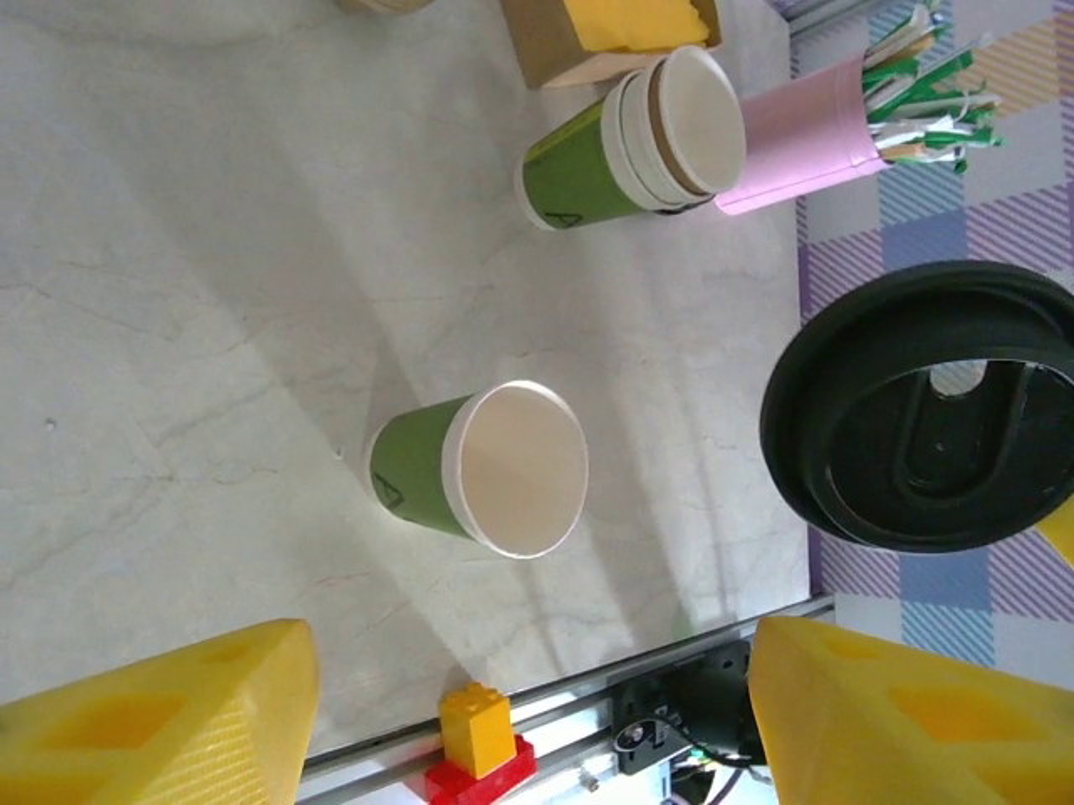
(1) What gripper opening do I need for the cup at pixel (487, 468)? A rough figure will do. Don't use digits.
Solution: Seventy-nine millimetres
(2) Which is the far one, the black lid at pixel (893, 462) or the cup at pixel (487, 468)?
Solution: The cup
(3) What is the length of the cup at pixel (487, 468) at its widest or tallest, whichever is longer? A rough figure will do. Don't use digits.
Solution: One hundred thirteen millimetres
